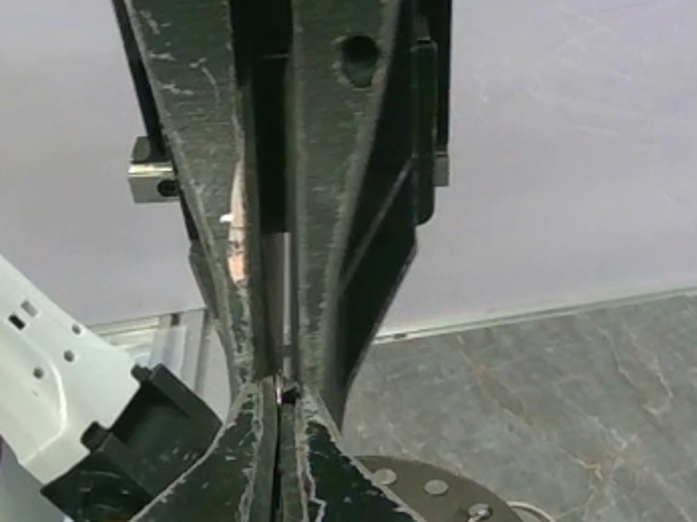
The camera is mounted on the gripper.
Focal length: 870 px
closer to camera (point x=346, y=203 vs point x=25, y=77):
point x=346, y=203
